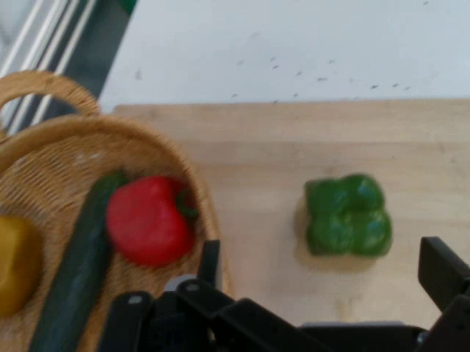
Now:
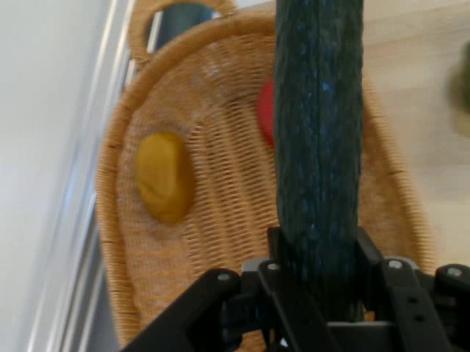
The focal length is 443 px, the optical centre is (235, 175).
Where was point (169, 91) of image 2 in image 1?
[25, 176]
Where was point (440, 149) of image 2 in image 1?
[284, 280]
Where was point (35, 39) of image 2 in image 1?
out of view
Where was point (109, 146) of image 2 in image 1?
out of view
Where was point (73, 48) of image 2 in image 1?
out of view
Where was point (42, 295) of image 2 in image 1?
out of view
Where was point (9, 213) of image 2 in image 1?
out of view
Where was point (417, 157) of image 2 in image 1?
[261, 285]
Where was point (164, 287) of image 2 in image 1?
out of view
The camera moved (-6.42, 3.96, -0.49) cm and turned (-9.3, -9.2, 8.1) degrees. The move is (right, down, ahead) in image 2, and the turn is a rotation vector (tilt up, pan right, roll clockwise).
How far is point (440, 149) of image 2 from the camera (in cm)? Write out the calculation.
In image 1: (284, 280)
Lens distortion: small
Corrected for the turn = (284, 280) rotated by (9.3, 9.2, -8.1) degrees = (365, 196)
Parallax in x = 365 - 440 = -75 px
Pixels from centre = 365 - 235 = 130 px
Depth = (focal length × move right - pixels from centre × move ahead) / parallax = (443 × (-6.42) - 130 × (-0.49)) / (-75) = (-2844.06 - (-63.7)) / (-75) = -2780.36 / (-75) = 37.1 cm
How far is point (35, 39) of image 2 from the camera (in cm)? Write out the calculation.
In image 1: out of view, so can't triangulate
Estimated depth ≈ 57.6 cm
